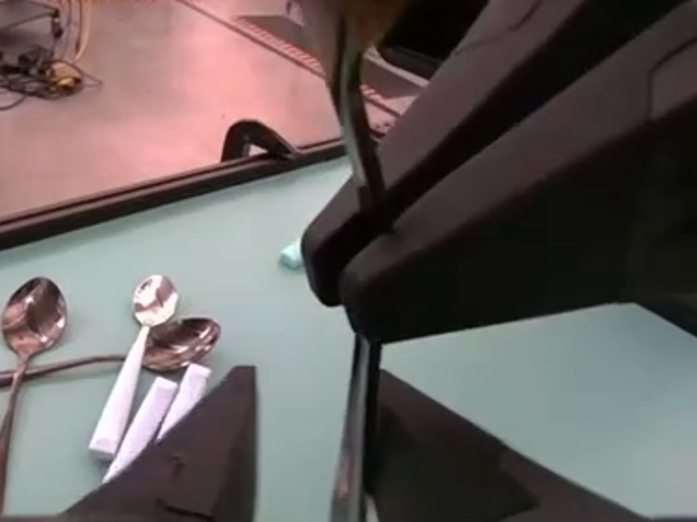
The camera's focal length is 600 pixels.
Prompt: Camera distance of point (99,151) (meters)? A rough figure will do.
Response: 2.24 m

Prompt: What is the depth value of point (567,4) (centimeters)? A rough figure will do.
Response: 9 cm

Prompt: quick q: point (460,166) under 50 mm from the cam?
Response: no

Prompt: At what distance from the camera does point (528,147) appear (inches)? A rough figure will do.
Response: 3 in

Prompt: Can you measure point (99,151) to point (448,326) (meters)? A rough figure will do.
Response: 2.41 m

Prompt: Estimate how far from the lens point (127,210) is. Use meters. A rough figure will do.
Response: 0.49 m

